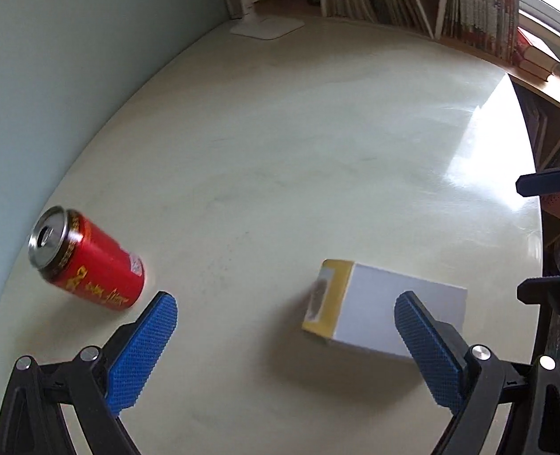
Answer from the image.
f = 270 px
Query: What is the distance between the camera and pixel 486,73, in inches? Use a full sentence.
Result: The camera is separated from pixel 486,73 by 13.4 inches.
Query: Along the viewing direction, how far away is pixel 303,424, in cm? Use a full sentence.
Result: The camera is separated from pixel 303,424 by 16.1 centimetres.
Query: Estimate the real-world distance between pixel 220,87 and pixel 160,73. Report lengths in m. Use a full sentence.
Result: The vector from pixel 220,87 to pixel 160,73 has a length of 0.198 metres.
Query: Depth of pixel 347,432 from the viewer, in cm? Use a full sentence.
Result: In this image, the depth of pixel 347,432 is roughly 15.3 centimetres.
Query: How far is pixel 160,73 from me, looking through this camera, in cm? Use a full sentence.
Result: Pixel 160,73 appears at a camera distance of 45.2 centimetres.
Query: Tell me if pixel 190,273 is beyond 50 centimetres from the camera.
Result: no
